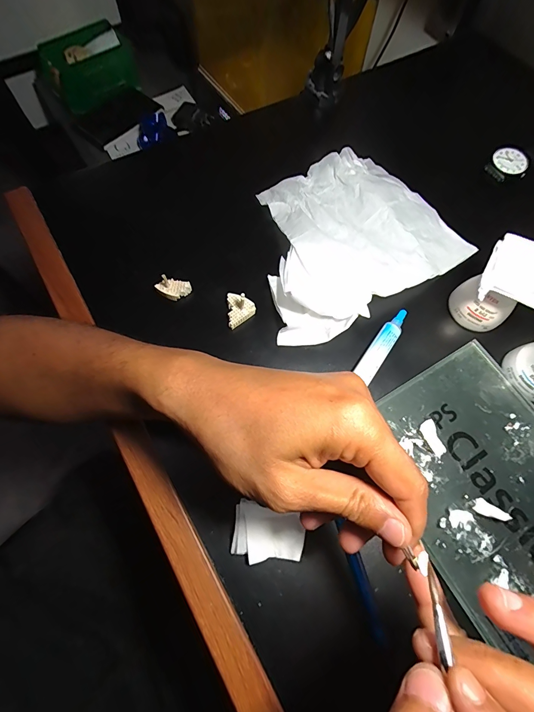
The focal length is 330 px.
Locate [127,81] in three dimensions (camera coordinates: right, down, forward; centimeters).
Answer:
(-28.3, -55.8, 67.2)

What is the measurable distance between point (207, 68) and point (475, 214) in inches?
22.07

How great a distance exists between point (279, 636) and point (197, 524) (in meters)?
0.092

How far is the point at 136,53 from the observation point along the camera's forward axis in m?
0.659

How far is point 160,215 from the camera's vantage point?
0.479 meters

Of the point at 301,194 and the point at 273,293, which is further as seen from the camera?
the point at 301,194

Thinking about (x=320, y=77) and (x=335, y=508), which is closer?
(x=335, y=508)

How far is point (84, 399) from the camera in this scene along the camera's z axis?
0.678 feet

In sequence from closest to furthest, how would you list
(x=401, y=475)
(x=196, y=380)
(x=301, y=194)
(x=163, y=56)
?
1. (x=401, y=475)
2. (x=196, y=380)
3. (x=301, y=194)
4. (x=163, y=56)

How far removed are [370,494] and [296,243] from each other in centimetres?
23.9

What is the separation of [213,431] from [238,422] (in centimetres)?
1.4

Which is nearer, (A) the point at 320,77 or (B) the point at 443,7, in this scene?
(A) the point at 320,77

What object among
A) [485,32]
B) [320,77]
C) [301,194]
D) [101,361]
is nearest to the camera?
[101,361]

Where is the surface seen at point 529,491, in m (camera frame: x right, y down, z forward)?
(0.202, 0.105, 0.256)

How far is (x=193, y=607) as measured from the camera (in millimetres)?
224

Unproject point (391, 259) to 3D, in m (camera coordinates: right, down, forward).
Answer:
(0.119, -0.092, 0.317)

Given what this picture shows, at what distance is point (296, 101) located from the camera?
43.2 centimetres

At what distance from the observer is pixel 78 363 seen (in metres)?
0.195

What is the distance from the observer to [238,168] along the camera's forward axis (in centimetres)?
46.7

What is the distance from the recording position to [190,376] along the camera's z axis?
0.170 metres

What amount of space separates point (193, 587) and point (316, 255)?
288 mm

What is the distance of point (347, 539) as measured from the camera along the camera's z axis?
0.583 ft

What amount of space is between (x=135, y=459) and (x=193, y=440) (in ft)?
0.149
